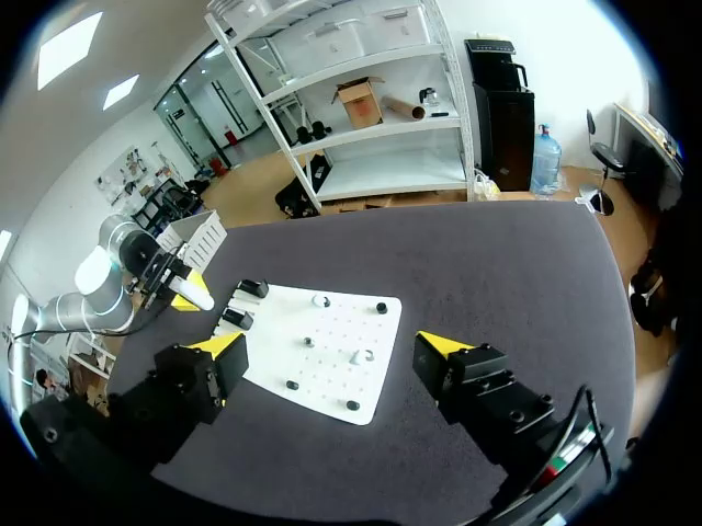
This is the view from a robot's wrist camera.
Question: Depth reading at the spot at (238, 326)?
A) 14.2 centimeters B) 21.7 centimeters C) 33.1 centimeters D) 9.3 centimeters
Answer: C

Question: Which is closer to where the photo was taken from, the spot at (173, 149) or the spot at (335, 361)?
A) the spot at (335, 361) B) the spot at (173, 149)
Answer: A

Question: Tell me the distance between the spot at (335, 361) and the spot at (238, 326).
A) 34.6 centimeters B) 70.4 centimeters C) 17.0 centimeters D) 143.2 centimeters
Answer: C

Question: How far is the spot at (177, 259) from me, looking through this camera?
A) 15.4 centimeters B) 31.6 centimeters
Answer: B

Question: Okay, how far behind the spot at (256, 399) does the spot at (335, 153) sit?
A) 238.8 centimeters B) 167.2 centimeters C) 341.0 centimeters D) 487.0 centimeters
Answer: B

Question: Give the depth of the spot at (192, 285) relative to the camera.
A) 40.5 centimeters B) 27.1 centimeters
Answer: B

